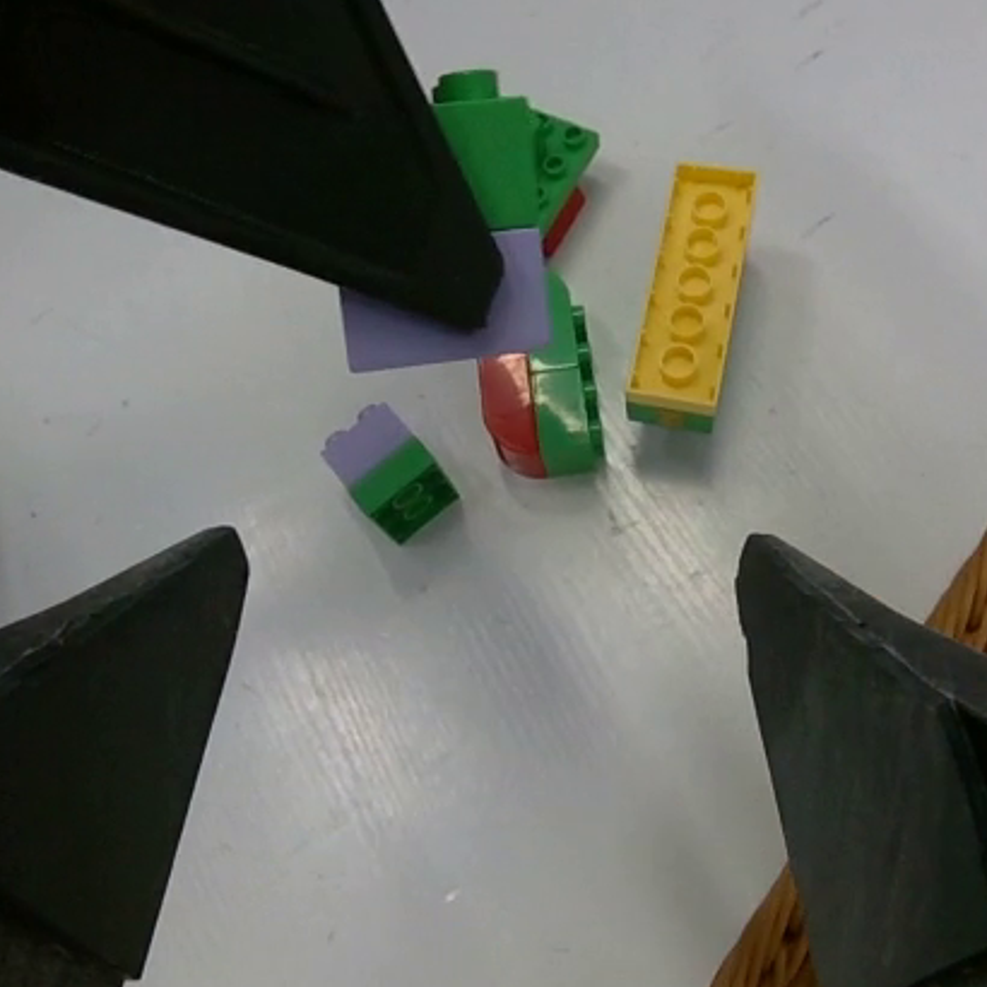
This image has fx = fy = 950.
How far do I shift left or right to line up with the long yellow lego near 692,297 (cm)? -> right: 7 cm
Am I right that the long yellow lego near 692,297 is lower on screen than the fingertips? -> no
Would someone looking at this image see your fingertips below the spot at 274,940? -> no
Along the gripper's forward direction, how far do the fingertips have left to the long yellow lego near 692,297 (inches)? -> 7 in
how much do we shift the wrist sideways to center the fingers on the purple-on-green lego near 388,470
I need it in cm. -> left: 4 cm
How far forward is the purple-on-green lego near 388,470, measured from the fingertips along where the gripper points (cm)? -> 13 cm
